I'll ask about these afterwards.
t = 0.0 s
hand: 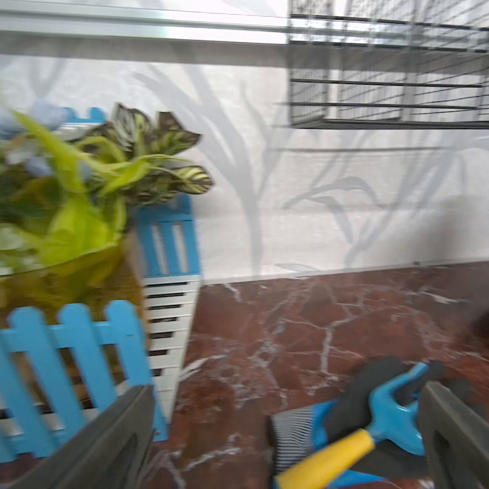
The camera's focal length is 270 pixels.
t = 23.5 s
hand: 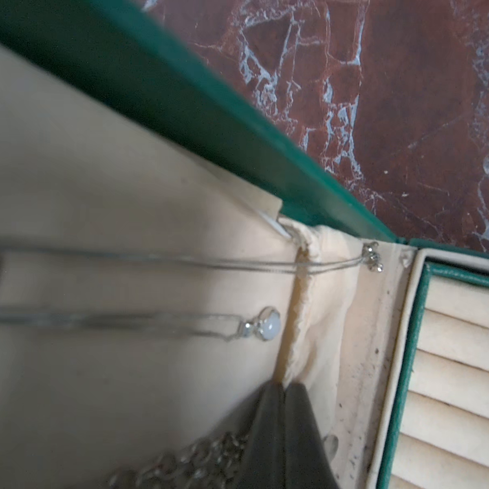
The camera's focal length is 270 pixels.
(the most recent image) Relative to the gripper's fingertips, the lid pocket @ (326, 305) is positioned 0.02m right, 0.02m up and 0.02m forward.
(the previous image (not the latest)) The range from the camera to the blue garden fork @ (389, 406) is 0.30m.
